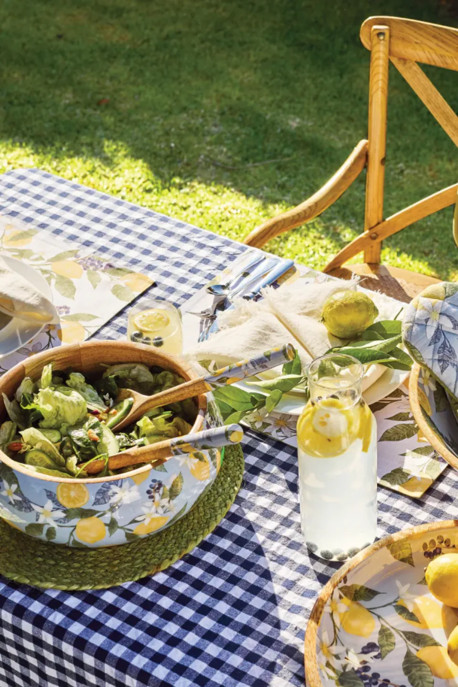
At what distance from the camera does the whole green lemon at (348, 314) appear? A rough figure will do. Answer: 1.8m
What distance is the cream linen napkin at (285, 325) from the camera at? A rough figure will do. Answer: 1.9m
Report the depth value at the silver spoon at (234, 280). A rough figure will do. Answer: 2.1m
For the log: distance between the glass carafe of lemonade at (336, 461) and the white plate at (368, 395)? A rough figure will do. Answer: 0.3m
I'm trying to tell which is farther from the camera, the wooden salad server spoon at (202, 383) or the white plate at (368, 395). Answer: the white plate
